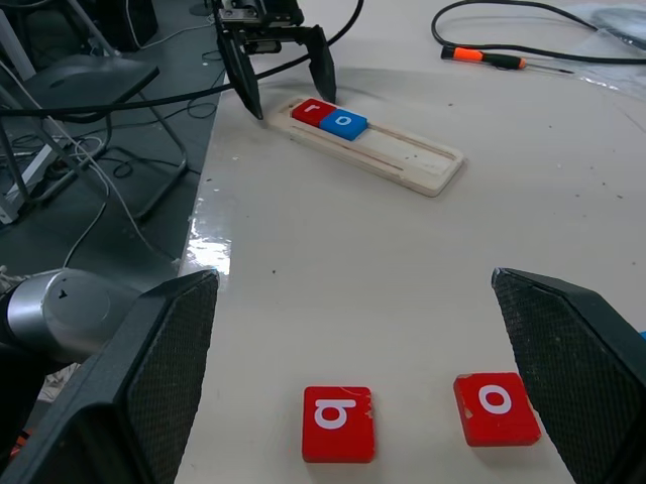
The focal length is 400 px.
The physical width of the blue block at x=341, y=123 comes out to 4 centimeters.
